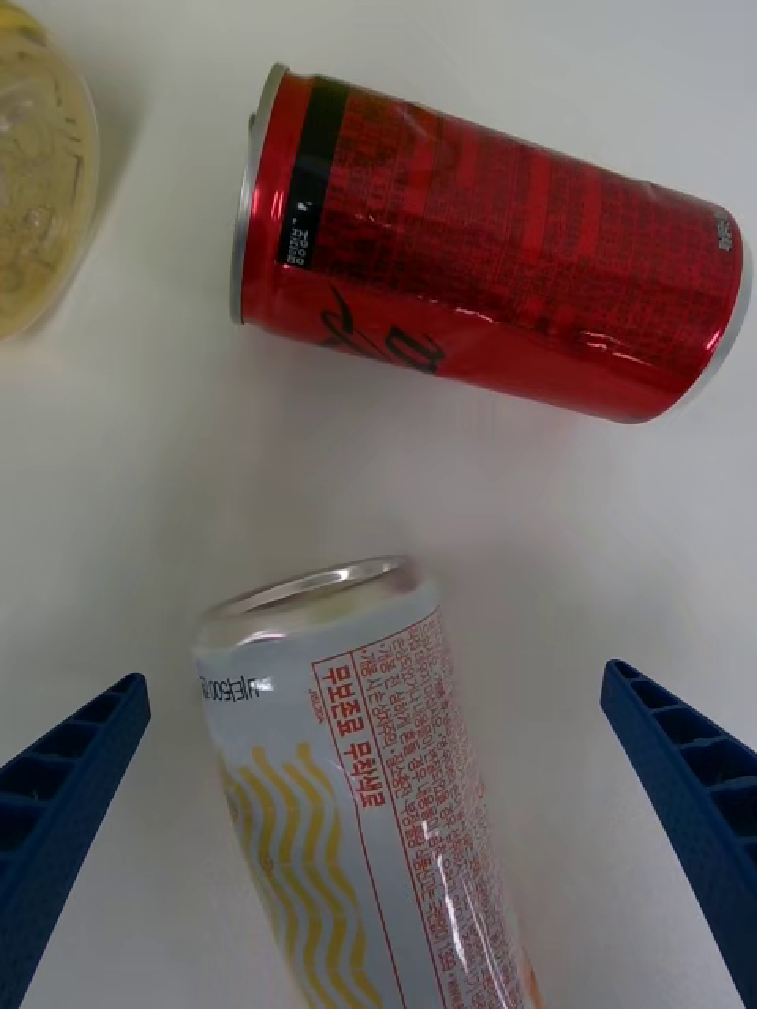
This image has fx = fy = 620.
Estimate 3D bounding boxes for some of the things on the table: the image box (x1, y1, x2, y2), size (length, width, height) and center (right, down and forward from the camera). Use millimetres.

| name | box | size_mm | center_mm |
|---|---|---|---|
| red soda can | [230, 66, 751, 423] | [102, 45, 52] | [21, -50, 143] |

